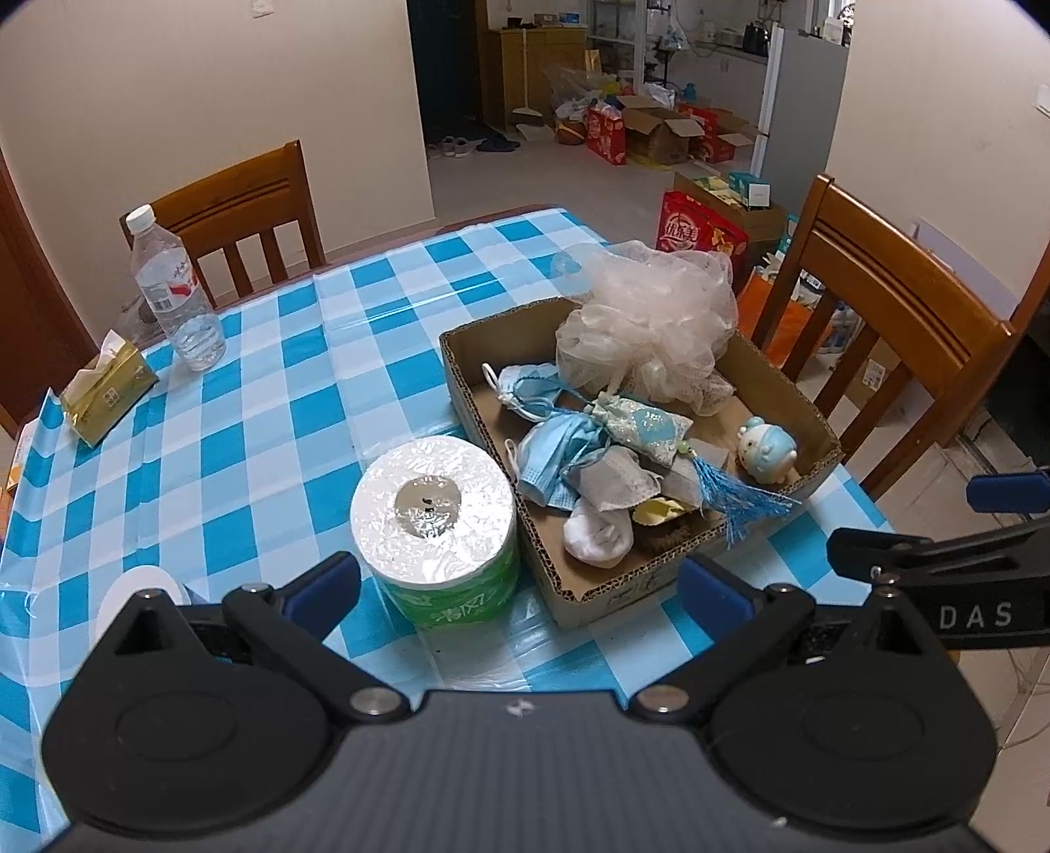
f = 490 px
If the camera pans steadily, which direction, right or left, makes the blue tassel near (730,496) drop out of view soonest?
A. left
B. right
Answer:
A
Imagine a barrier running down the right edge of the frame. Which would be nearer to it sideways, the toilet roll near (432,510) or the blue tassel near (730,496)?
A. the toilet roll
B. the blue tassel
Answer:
B
